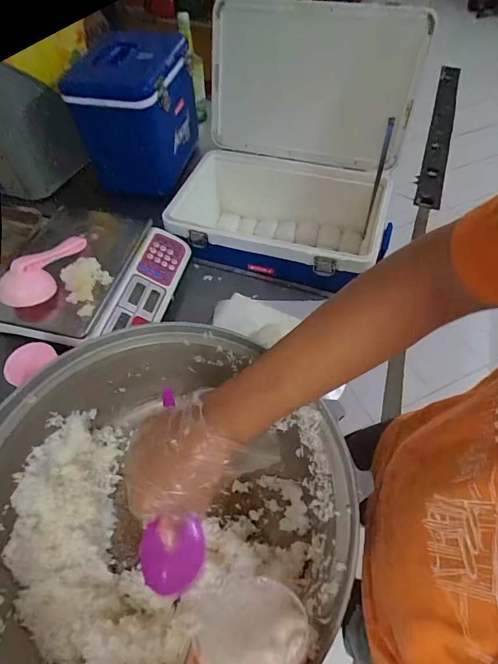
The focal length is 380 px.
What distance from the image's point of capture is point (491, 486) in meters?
0.265

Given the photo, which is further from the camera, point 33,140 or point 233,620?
point 33,140

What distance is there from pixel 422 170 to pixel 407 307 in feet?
8.014

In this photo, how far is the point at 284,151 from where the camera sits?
3.199 ft

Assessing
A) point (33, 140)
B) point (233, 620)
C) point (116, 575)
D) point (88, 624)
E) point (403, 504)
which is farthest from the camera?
point (33, 140)

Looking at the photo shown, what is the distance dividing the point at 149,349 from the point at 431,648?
1.558 ft

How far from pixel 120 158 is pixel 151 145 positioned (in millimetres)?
86

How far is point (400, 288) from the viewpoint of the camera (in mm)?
330

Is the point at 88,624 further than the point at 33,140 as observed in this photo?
No

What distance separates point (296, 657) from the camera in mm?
285

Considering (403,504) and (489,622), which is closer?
(489,622)

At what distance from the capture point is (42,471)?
21.60 inches

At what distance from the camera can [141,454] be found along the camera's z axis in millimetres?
346

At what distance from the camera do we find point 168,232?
2.831 feet

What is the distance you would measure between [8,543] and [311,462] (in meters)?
0.412

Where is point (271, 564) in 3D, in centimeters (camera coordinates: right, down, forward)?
(3.2, 32.4, 52.8)

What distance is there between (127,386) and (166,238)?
1.202 feet

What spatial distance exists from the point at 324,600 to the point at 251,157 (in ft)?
3.154

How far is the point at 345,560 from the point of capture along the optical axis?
0.414m

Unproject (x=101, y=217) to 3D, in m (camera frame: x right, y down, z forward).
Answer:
(-0.329, -0.254, 0.842)

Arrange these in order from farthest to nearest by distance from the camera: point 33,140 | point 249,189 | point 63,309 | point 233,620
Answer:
point 249,189 → point 33,140 → point 63,309 → point 233,620

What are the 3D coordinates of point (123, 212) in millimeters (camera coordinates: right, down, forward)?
(-356, -340, 1077)

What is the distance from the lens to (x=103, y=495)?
1.942 feet
